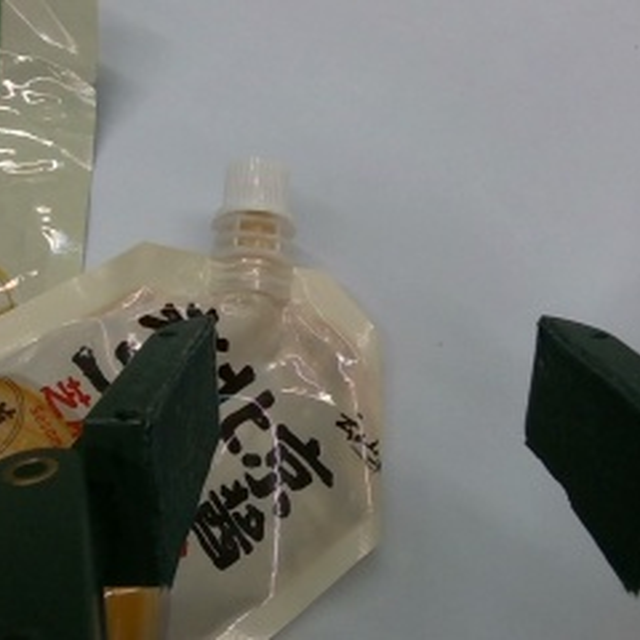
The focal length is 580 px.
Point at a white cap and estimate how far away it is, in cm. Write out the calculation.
Location: (252, 188)
Endpoints: (224, 183), (285, 189)
Apparent span = sqrt((285 - 224)^2 + (189 - 183)^2) = 61 px
Actual span: about 1.9 cm
Distance from the camera = focal length * actual span / apparent span = 580 * 1.9 / 61 = 18.1 cm
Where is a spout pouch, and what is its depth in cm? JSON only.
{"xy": [281, 401], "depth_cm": 14.8}
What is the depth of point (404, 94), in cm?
22.1
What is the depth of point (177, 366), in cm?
8.1
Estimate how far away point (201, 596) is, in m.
0.121
